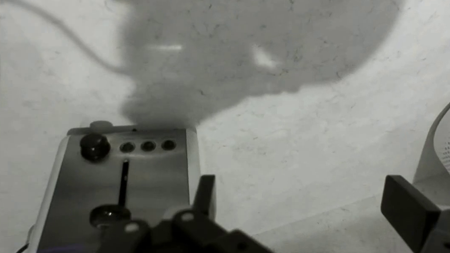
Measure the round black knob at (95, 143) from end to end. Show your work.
Real size ≈ 2.9 cm
Opposite edges: (95, 133), (95, 161)
Size in the image = 161 − 133 = 28 px
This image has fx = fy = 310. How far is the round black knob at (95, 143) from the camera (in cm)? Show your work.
Distance from the camera = focal length × real size / size in the image = 310 × 2.9 / 28 = 32.1 cm
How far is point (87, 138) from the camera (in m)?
0.32
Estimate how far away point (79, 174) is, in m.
0.31
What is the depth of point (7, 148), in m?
0.38
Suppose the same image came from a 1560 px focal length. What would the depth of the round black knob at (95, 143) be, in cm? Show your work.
Distance from the camera = focal length × real size / size in the image = 1560 × 2.9 / 28 = 161.6 cm
